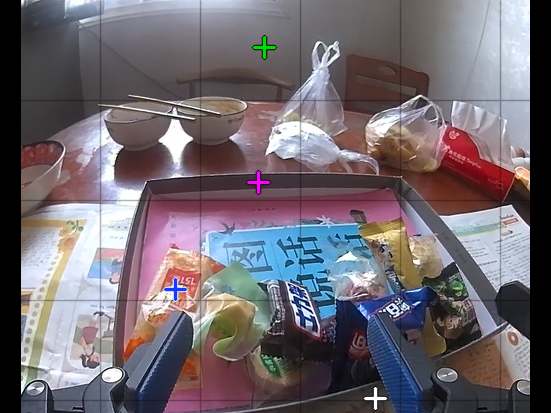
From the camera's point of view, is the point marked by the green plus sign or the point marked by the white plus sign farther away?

the point marked by the green plus sign

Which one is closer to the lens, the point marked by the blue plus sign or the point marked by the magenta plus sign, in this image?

the point marked by the blue plus sign

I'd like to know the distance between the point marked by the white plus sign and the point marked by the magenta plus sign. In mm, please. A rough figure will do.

234 mm

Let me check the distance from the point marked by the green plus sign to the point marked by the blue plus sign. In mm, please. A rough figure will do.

1226 mm

